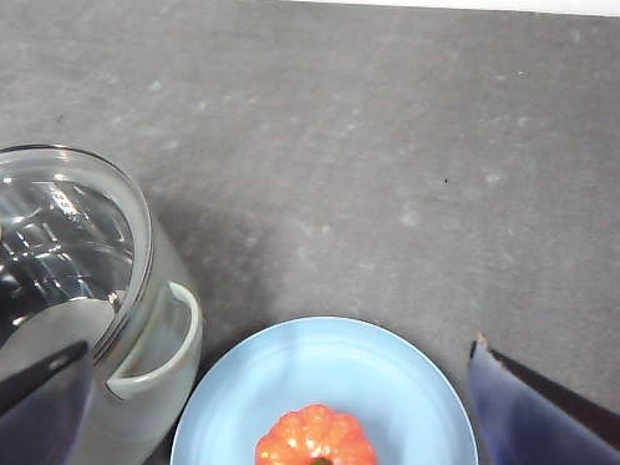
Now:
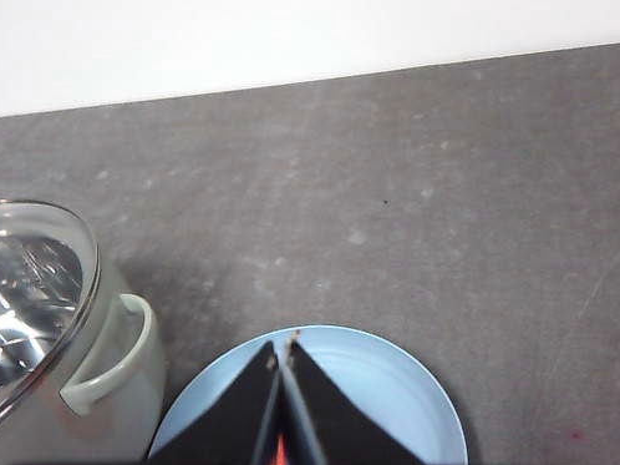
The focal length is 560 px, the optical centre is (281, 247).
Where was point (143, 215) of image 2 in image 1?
[194, 144]
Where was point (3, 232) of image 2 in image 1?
[55, 176]
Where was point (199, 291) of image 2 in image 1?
[242, 246]
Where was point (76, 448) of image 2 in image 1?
[117, 424]
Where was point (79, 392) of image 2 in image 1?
[125, 385]
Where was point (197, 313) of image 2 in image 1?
[237, 271]
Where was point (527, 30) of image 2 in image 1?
out of view
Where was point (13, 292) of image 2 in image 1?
[61, 227]
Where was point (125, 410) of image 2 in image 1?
[163, 389]
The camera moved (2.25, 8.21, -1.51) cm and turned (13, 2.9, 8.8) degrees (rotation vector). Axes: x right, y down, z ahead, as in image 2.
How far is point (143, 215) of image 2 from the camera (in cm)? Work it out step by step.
In image 1: (194, 144)
Lens distortion: small
Corrected for the turn = (194, 144) rotated by (-13, -2.9, -8.8) degrees = (161, 288)
Shift in y = 288 - 215 = 73 px
Pixels from centre = 288 - 247 = 41 px
Depth = (focal length * move down - pixels from centre * move ahead) / shift = (560 * 8.21 - 41 * (-1.51)) / 73 = (4597.6 - (-61.91)) / 73 = 4659.51 / 73 = 63.8 cm
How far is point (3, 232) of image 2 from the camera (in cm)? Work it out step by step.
In image 1: (55, 176)
Lens distortion: small
Corrected for the turn = (55, 176) rotated by (-13, -2.9, -8.8) degrees = (22, 342)
Shift in y = 342 - 232 = 110 px
Pixels from centre = 342 - 247 = 95 px
Depth = (focal length * move down - pixels from centre * move ahead) / shift = (560 * 8.21 - 95 * (-1.51)) / 110 = (4597.6 - (-143.45)) / 110 = 4741.05 / 110 = 43.1 cm
